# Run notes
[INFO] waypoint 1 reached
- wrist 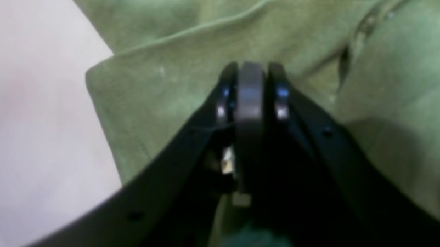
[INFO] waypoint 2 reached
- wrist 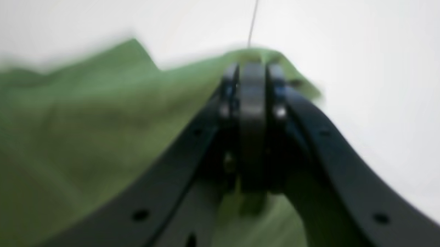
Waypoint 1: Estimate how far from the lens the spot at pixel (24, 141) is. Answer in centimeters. 14.6 cm
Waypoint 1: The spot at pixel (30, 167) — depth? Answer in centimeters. 14.4 cm
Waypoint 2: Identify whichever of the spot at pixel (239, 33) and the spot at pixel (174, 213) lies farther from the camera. The spot at pixel (239, 33)
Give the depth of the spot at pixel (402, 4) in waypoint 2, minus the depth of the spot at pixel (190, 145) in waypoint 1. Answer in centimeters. 13.1 cm
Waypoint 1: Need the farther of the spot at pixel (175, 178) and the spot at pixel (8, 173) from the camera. The spot at pixel (8, 173)
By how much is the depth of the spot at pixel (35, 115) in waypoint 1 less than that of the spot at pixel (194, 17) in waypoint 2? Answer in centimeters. 7.4 cm
